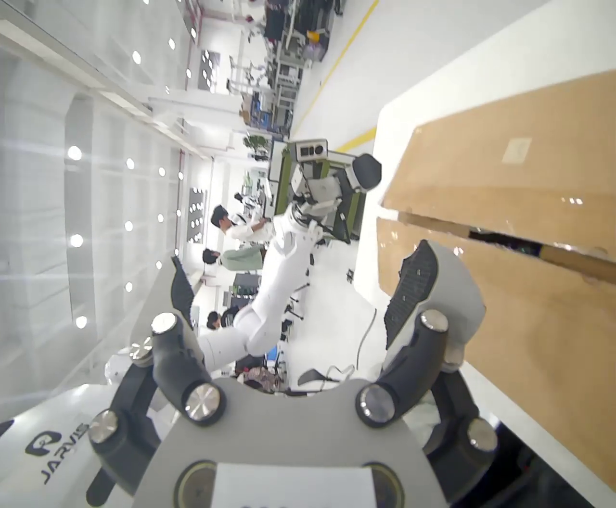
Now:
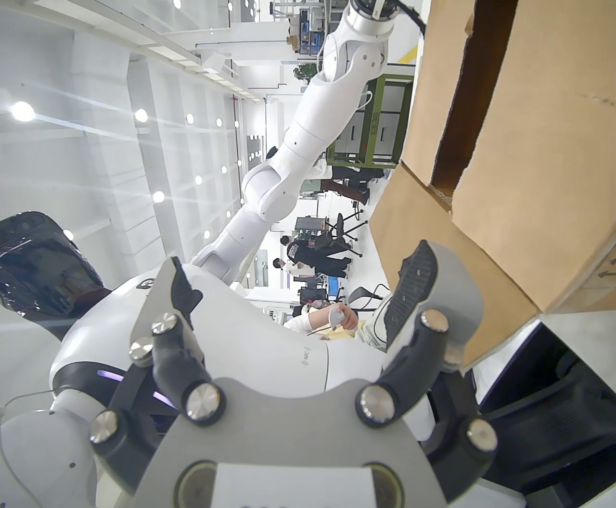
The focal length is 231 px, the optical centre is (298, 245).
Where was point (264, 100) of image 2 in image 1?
[212, 159]
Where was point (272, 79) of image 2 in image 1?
[221, 142]
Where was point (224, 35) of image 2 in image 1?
[179, 96]
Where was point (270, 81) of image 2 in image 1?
[219, 143]
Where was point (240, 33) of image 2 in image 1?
[195, 98]
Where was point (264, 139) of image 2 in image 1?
[208, 193]
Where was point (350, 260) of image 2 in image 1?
[291, 323]
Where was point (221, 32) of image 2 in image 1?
[176, 93]
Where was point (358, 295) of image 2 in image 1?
[309, 376]
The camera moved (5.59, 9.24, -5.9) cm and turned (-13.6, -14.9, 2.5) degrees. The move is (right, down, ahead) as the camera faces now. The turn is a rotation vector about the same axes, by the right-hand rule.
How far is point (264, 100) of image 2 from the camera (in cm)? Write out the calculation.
Match in image 1: (212, 159)
Lens distortion: small
Without the rotation = (212, 159) rotated by (13.6, 14.9, -2.5) degrees = (265, 100)
Shift in x = 265 − 264 = 1 px, too small to triangulate
Depth ≈ 642.0 cm
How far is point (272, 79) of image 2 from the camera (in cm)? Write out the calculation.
Match in image 1: (221, 142)
Lens distortion: too large to triangulate
Depth ≈ 611.9 cm
